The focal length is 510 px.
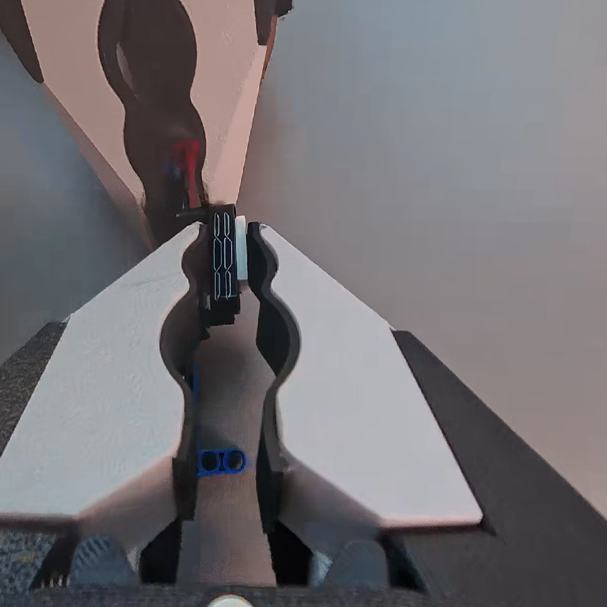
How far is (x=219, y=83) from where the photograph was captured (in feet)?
0.471

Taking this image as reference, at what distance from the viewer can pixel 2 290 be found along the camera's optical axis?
0.554ft

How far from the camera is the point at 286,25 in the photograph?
217mm

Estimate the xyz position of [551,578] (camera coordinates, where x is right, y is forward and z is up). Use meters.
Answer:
(0.027, 0.064, -0.031)

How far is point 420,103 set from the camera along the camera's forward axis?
0.698 feet

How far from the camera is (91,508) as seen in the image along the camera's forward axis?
6.2 centimetres

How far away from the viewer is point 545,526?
69 mm

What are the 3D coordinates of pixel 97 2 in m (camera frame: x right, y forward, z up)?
(-0.058, 0.130, 0.085)

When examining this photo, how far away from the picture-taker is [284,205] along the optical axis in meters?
0.193

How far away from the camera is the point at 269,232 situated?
12.7 cm

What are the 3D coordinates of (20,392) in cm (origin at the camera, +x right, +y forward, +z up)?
(-4.6, 7.6, -1.4)

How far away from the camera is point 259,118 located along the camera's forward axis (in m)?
0.202
